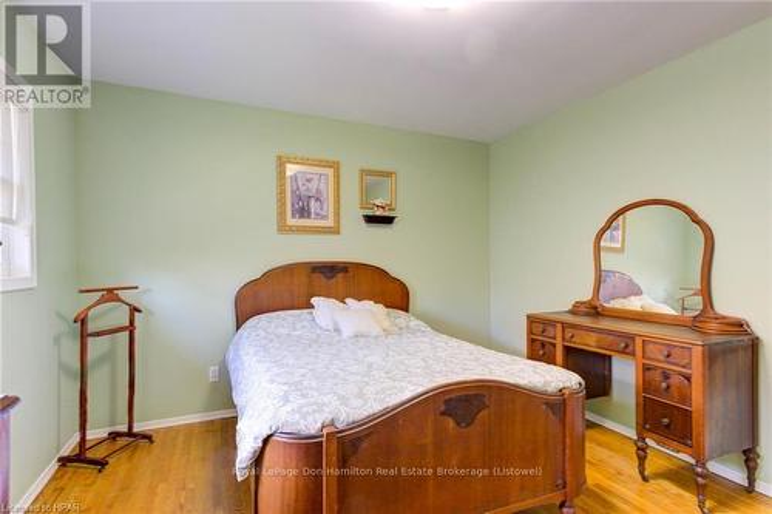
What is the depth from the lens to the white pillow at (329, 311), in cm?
313.3
